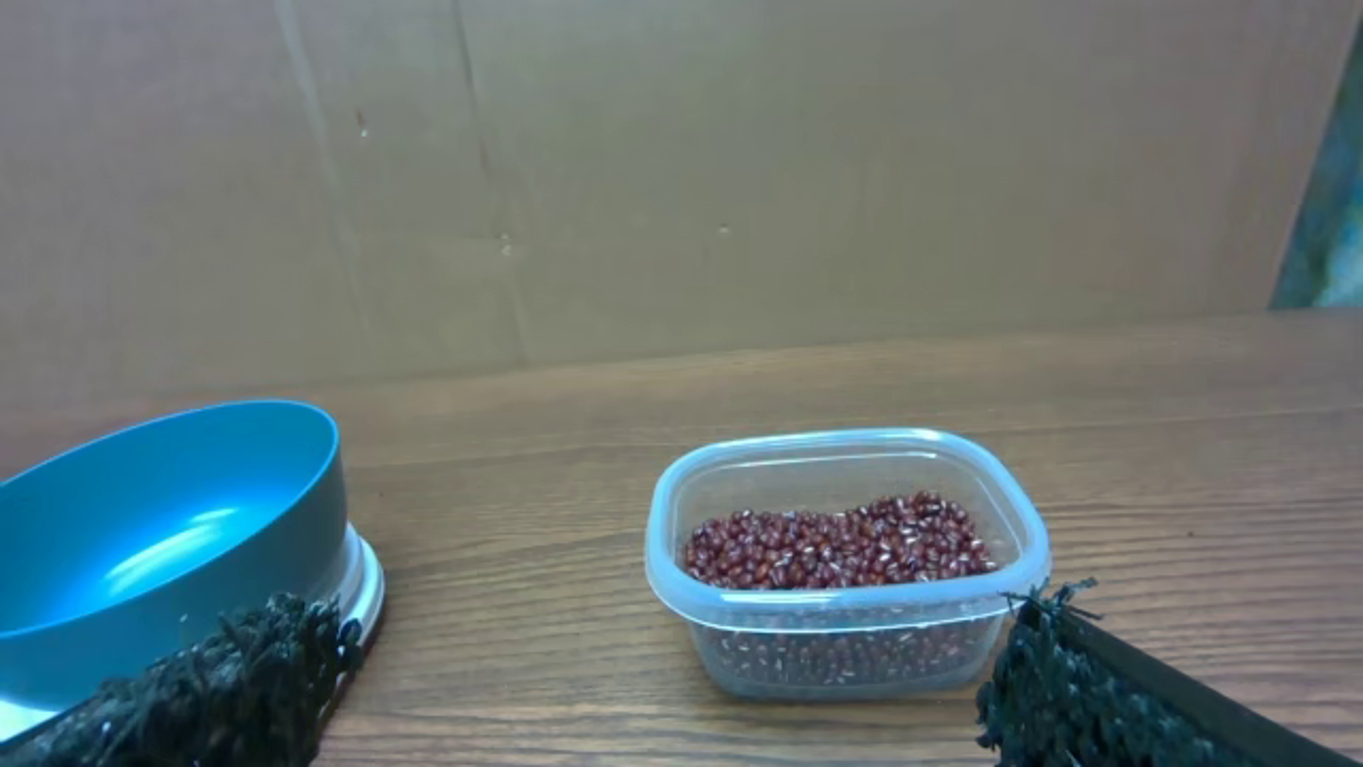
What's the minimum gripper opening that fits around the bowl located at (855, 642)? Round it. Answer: My estimate is 0.15 meters.
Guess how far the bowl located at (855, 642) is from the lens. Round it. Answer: Maybe 0.26 meters.
